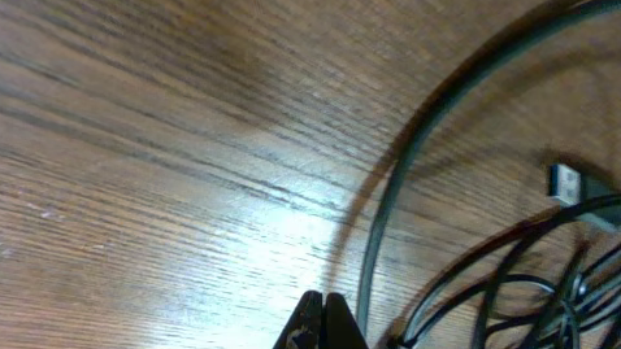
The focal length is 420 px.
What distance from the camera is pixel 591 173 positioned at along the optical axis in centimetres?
14.8

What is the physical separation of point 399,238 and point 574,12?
8.4cm

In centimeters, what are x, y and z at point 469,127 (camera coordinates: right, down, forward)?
(4.6, -1.4, 12.0)

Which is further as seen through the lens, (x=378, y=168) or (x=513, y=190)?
(x=513, y=190)

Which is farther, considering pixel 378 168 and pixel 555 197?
pixel 555 197

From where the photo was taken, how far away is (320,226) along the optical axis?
130mm

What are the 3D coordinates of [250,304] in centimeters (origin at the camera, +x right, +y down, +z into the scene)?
(-2.0, 4.4, 14.4)

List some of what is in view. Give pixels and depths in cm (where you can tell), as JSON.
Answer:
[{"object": "cables", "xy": [565, 282]}, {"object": "silvery plug", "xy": [568, 182], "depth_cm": 14.4}, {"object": "thicker grey arm cable", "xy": [425, 126]}]

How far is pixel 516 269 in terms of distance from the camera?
0.574 feet

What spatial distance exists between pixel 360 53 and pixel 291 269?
0.241 ft

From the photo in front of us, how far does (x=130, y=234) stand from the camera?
114 millimetres

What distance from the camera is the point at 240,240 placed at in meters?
0.125

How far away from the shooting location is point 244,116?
0.101m

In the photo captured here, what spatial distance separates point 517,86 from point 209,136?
8.5 centimetres

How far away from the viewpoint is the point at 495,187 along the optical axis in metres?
0.139

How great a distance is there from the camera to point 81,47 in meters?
0.084

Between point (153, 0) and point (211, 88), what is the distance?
21 millimetres
